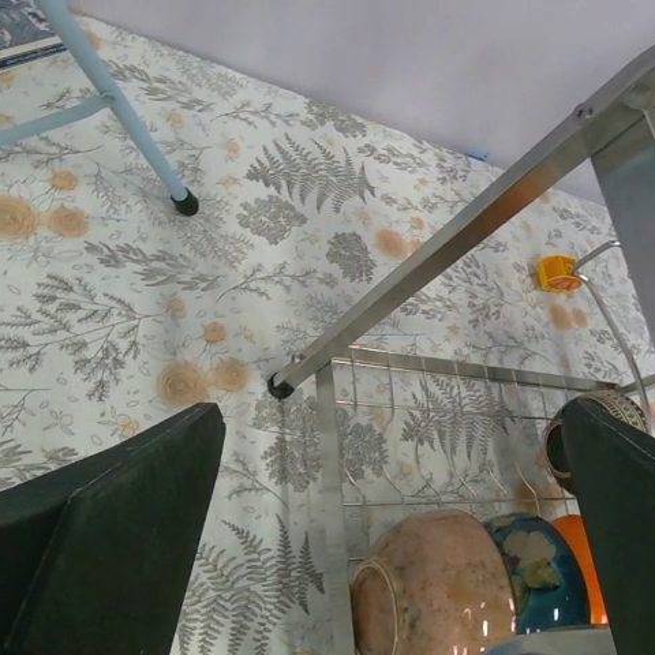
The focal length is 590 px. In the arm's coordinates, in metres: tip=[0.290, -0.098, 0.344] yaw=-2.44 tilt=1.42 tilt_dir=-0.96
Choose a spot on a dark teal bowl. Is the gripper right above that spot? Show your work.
Dark teal bowl: pixel (551, 601)
Where the gripper would land: (131, 568)
Offset right in the image ≈ 0.241 m
Offset up in the image ≈ -0.017 m
Image right, in the arm's axes = (cos(yaw), sin(yaw)) = (cos(-2.44), sin(-2.44)) = (-0.764, -0.645)
Image up, in the arm's axes = (-sin(yaw), cos(yaw)) = (0.645, -0.764)
Move = offset right × image right + offset up × image up = 0.241 × (-0.764, -0.645) + (-0.017) × (0.645, -0.764) = (-0.195, -0.142) m
Target = tip + move = (0.290, -0.098) + (-0.195, -0.142) = (0.095, -0.240) m
Distance to move = √((-0.195)² + (-0.142)²) = 0.241 m
Lined up (within 0.02 m)? 0.241 ≥ 0.02, so no
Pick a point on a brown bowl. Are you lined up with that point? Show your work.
Brown bowl: pixel (431, 579)
Where the gripper would land: (131, 568)
Offset right in the image ≈ 0.145 m
Offset up in the image ≈ -0.010 m
Image right, in the arm's axes = (cos(yaw), sin(yaw)) = (cos(-2.44), sin(-2.44)) = (-0.764, -0.645)
Image up, in the arm's axes = (-sin(yaw), cos(yaw)) = (0.645, -0.764)
Move = offset right × image right + offset up × image up = 0.145 × (-0.764, -0.645) + (-0.010) × (0.645, -0.764) = (-0.117, -0.086) m
Target = tip + move = (0.290, -0.098) + (-0.117, -0.086) = (0.173, -0.184) m
Distance to move = √((-0.117)² + (-0.086)²) = 0.145 m
Lined up (within 0.02 m)? 0.145 ≥ 0.02, so no
